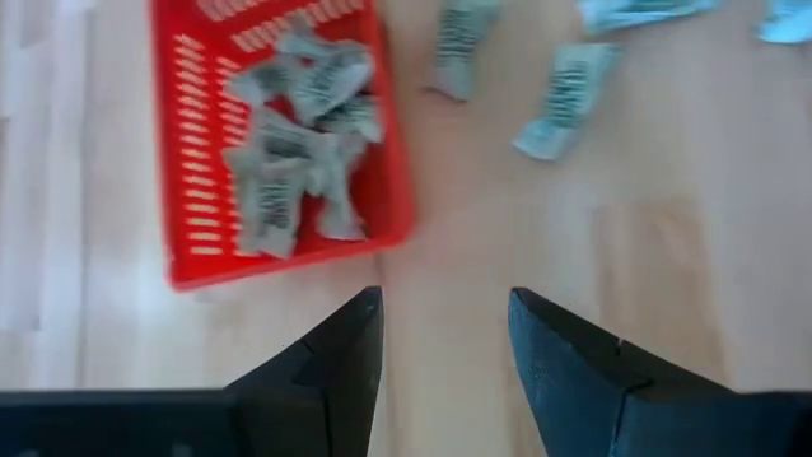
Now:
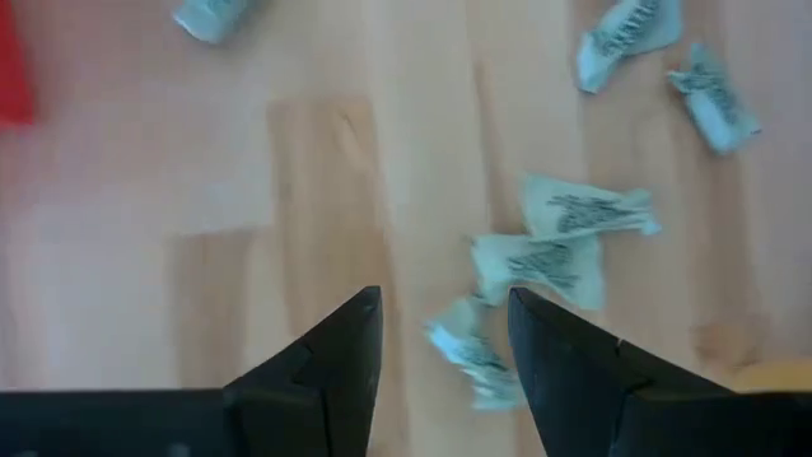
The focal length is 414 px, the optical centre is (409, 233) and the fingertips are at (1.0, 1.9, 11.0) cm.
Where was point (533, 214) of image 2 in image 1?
out of view
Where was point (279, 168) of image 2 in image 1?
[602, 262]
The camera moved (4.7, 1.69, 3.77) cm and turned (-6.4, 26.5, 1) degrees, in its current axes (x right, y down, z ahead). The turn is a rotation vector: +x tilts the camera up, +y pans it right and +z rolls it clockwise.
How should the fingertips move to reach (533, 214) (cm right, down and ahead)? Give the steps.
Match in image 1: out of view, so can't triangulate
Depth: about 17.7 cm
Right of the camera = (x - centre x) * depth / focal length = (533 - 409) * 17.7 / 414 = 5.3 cm
Down from the camera = (y - centre y) * depth / focal length = (214 - 233) * 17.7 / 414 = -0.8 cm
Offset = (right, down, depth) - fingertips = (5.3, -0.8, 17.7) - (1.0, 1.9, 11.0) = (4.3, -2.7, 6.7) cm
Between the fingers? no
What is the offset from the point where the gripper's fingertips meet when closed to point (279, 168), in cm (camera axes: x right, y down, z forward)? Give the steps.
Match in image 1: (602, 262)
Lens distortion: small
With the camera's turn undone = (602, 262) rotated by (6.4, -26.5, -1) degrees = (398, 213)
Parallax in x = 398 - 279 = 119 px
Pixels from centre = 398 - 409 = -11 px
Depth = (focal length * move right - pixels from centre * move ahead) / parallax = (414 * 4.7 - (-11) * 3.77) / 119 = (1945.8 - (-41.47)) / 119 = 1987.27 / 119 = 16.7 cm
Right of the camera = (x - centre x) * depth / focal length = (279 - 409) * 16.7 / 414 = -5.2 cm
Down from the camera = (y - centre y) * depth / focal length = (168 - 233) * 16.7 / 414 = -2.6 cm
Offset = (right, down, depth) - fingertips = (-5.2, -2.6, 16.7) - (1.0, 1.9, 11.0) = (-6.2, -4.5, 5.7) cm
Between the fingers? no
